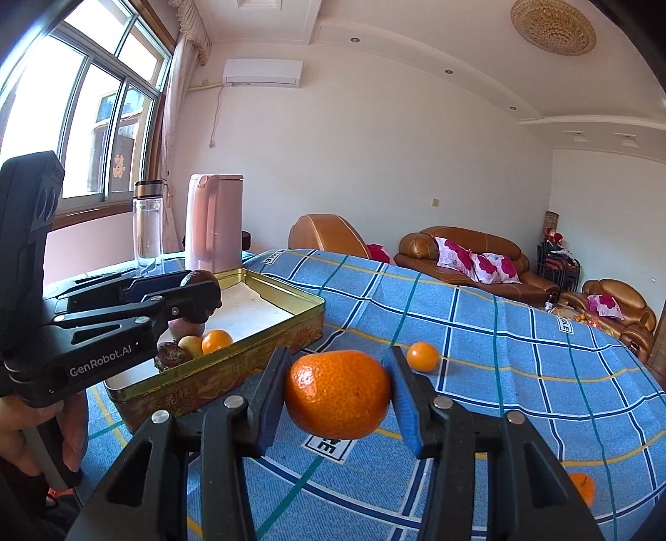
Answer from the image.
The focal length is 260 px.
How far are point <410, 129> and point <481, 124> from each other? (in m) No need to be exact. Leave out the unit.

1.2

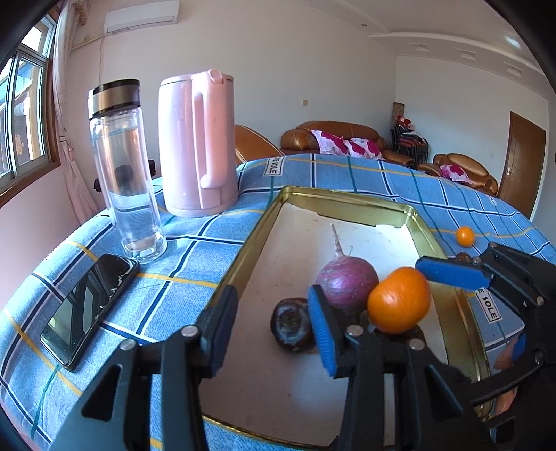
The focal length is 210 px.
How far are point <432, 121> and point <277, 372> from each other? (in m) No need to be exact. Leave out the unit.

4.6

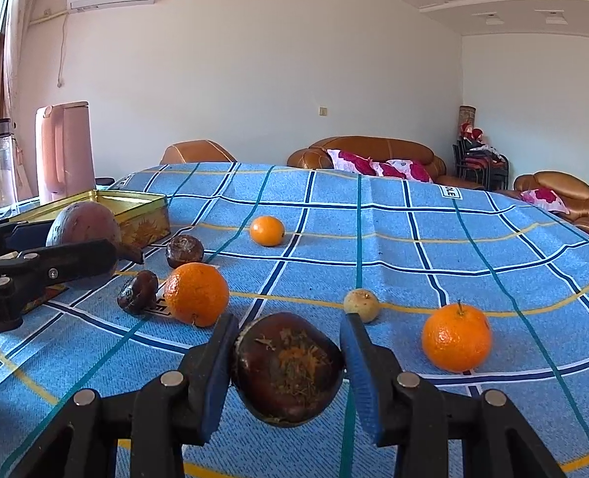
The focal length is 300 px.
How far are point <195, 76> and point <72, 41> from each other? (in m) No need to be exact. Leave out the unit.

1.2

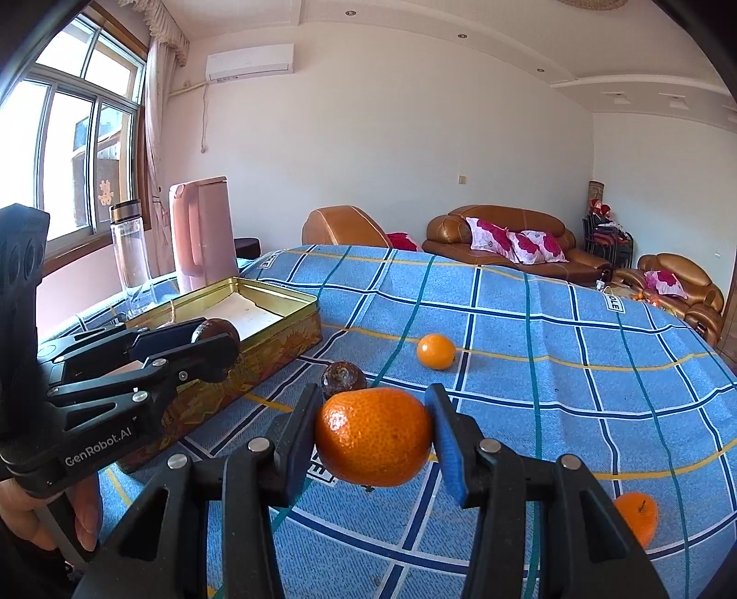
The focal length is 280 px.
How far are point <508, 193> and point <270, 190> from each other? (in m) No need to be exact. Leave out the unit.

2.5

